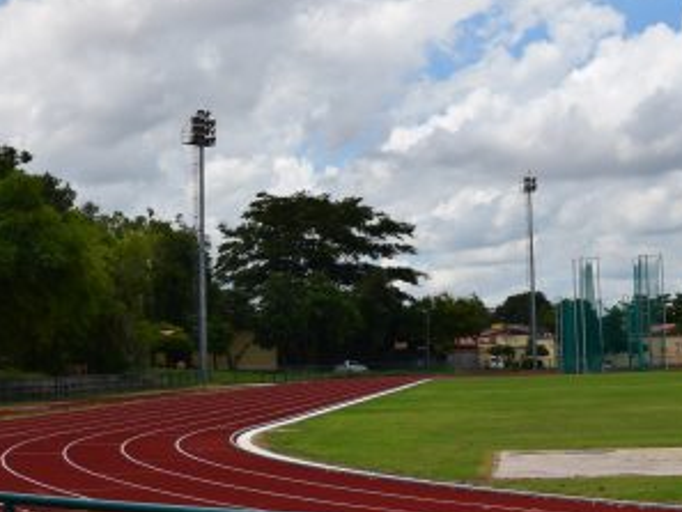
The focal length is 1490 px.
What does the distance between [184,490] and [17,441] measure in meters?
11.4

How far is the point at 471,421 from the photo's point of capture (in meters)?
34.7

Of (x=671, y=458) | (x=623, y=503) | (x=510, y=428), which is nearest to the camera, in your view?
(x=623, y=503)

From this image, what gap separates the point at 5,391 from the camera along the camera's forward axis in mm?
48562

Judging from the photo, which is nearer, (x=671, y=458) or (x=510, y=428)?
(x=671, y=458)

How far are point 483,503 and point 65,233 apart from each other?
4223 centimetres

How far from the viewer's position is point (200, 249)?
66.8 metres

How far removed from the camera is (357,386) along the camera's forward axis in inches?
2629

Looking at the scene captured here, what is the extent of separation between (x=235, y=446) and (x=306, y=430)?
4.80m

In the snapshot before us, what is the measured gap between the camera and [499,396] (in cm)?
5097

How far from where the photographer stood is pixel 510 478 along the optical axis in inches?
769

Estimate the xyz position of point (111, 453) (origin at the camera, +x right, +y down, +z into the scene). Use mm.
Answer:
(-4160, 3574, 26872)

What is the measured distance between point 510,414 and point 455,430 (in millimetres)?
6482

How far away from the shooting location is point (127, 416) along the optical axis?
40394 millimetres

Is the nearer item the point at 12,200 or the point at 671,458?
the point at 671,458

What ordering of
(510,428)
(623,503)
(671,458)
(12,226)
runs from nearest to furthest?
(623,503), (671,458), (510,428), (12,226)

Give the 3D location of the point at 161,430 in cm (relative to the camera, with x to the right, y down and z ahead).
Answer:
(-407, 396, 3371)

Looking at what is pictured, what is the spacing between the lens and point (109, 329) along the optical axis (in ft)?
225

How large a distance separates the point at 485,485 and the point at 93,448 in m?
11.5

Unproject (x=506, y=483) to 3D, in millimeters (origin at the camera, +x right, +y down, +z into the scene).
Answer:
(2087, 2875, 18894)

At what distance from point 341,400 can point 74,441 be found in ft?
67.0

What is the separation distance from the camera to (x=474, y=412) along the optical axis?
39351 millimetres
